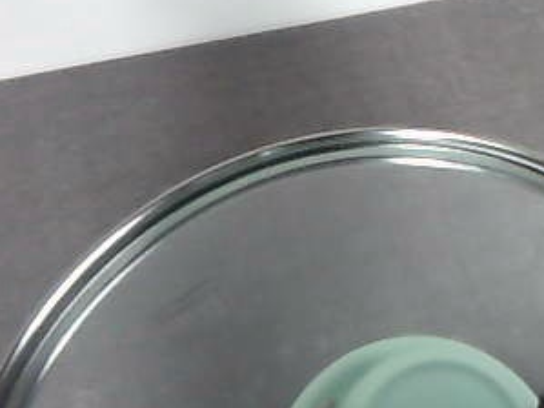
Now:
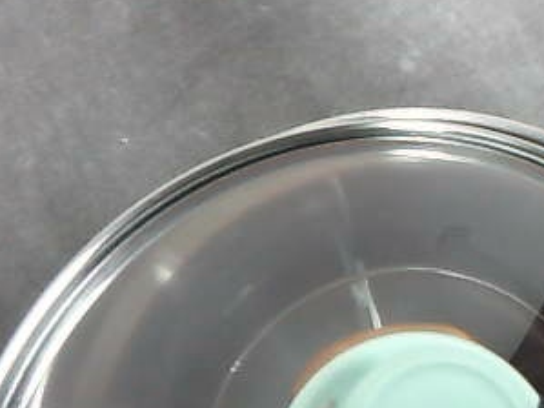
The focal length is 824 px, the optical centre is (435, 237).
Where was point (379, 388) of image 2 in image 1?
moved
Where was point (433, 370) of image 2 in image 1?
moved
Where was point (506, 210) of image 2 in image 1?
out of view
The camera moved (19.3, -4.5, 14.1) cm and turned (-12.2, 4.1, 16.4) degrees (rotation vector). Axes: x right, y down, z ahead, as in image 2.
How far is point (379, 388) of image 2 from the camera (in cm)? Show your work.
Match in image 1: it moved, so can't triangulate
Depth ≈ 11.4 cm
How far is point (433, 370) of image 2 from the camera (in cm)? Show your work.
Match in image 1: it moved, so can't triangulate
Depth ≈ 11.6 cm
